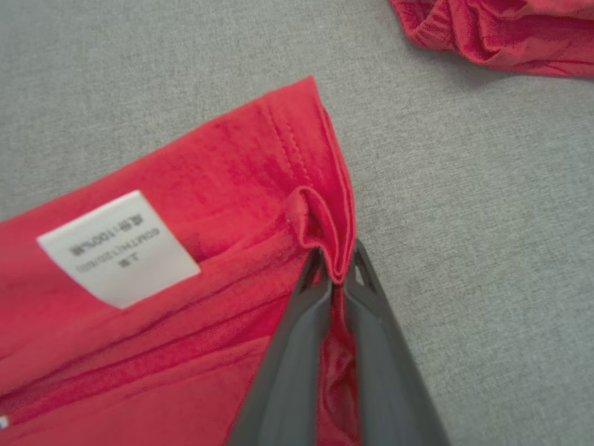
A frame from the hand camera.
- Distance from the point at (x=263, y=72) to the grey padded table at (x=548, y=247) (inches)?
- 6.4 in.
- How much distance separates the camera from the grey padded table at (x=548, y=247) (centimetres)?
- 12.5 cm.
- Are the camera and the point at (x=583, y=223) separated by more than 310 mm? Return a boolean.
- False
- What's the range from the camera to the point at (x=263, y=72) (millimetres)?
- 161 mm.
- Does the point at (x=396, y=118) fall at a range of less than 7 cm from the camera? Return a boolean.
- False
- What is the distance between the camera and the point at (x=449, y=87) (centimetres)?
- 15.4 cm.
